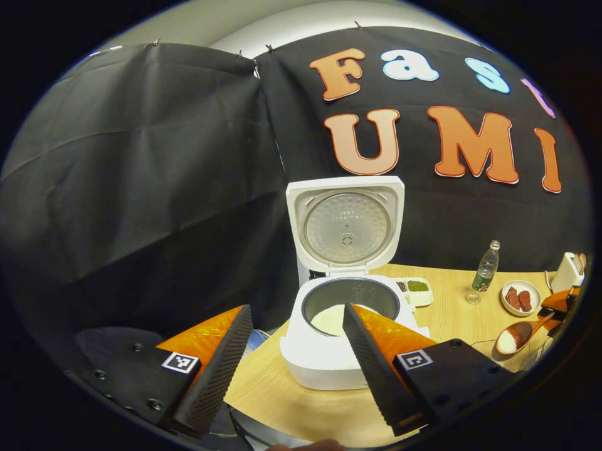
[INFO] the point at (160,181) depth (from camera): 19.5in
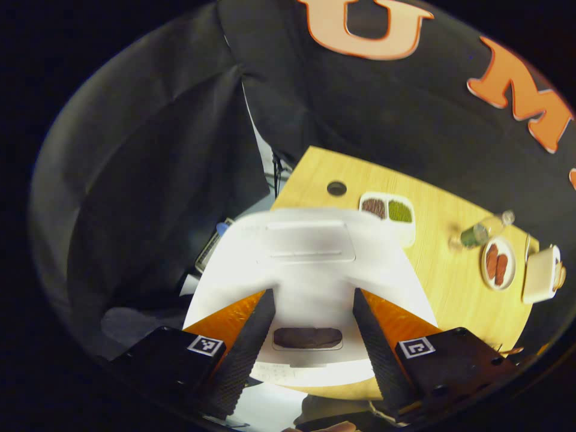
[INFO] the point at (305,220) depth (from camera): 10.2in
